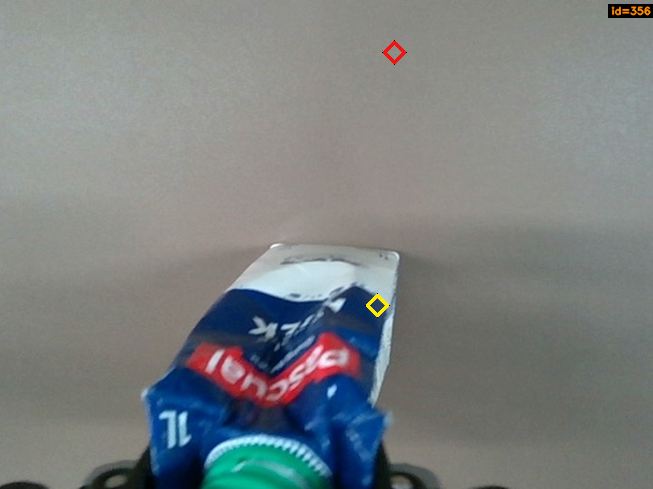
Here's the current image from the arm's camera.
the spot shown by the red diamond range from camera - 27.5 cm.
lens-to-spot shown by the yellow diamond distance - 17.1 cm.
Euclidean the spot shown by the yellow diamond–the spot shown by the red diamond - 16.4 cm.
